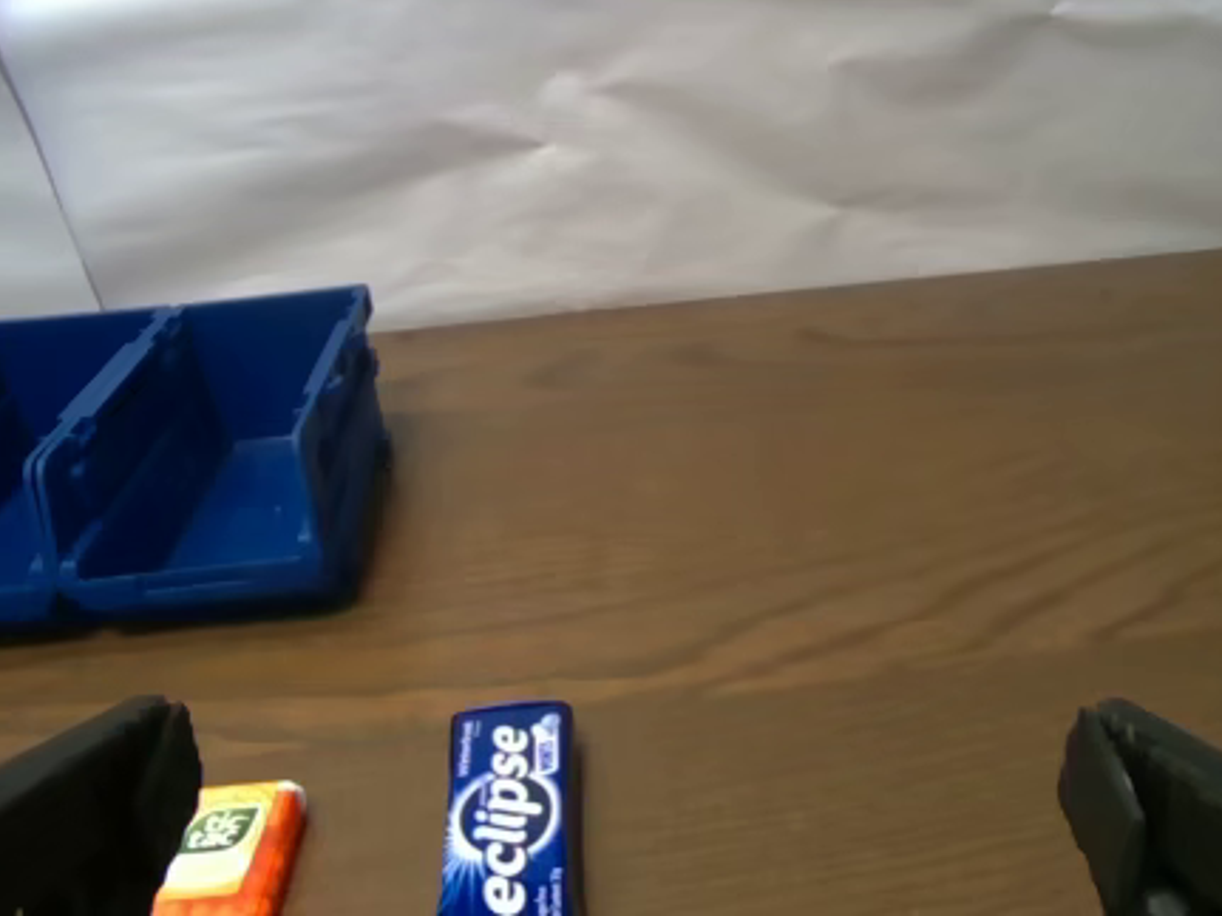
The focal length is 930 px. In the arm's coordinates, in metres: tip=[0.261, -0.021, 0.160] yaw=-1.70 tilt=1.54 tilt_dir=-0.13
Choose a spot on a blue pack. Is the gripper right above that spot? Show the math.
Blue pack: pixel (511, 843)
Going straight down, the gripper lands: below the picture
Error right in the picture ~ -0.049 m
Error up in the picture ~ 0.089 m
Picture right, in the arm's axes = (cos(yaw), sin(yaw)) = (cos(-1.70), sin(-1.70)) = (-0.129, -0.992)
Picture up, in the arm's axes = (-sin(yaw), cos(yaw)) = (0.992, -0.129)
Move = error right * picture right + error up * picture up = -0.049 * (-0.129, -0.992) + 0.089 * (0.992, -0.129) = (0.095, 0.037) m
New position = tip + move = (0.261, -0.021) + (0.095, 0.037) = (0.356, 0.016) m
Length of the move = sqrt(0.095**2 + 0.037**2) = 0.102 m
Lined up (within 0.02 m)? 0.102 >= 0.02, so no
